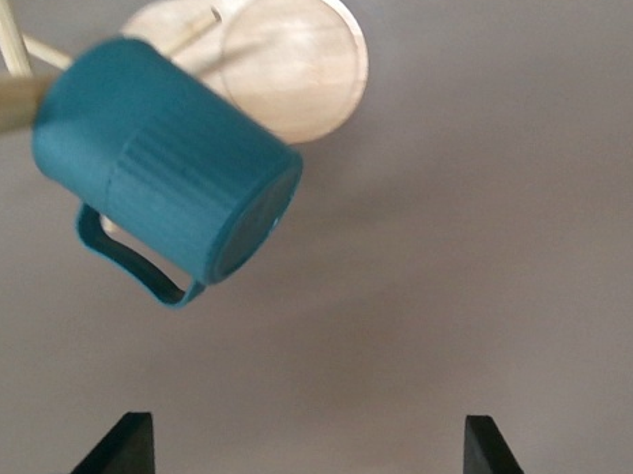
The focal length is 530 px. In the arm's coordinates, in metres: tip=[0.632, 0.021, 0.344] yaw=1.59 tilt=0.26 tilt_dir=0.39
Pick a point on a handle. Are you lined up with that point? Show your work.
Handle: pixel (97, 240)
Going straight down, the gripper lands at: (295, 171)
Gap right in the picture ≈ -0.105 m
Gap up in the picture ≈ 0.019 m, ignoring height (the point only appears below the landing spot because of the viewpoint)
Picture right, in the arm's axes = (cos(yaw), sin(yaw)) = (cos(1.59), sin(1.59)) = (-0.019, 1.000)
Picture up, in the arm's axes = (-sin(yaw), cos(yaw)) = (-1.000, -0.019)
Move = gap right × picture right + gap up × picture up = -0.105 × (-0.019, 1.000) + 0.019 × (-1.000, -0.019) = (-0.017, -0.105) m
Target = tip + move = (0.632, 0.021) + (-0.017, -0.105) = (0.615, -0.084) m
Length of the move = √((-0.017)² + (-0.105)²) = 0.106 m
Lined up (within 0.02 m)? 0.106 ≥ 0.02, so no
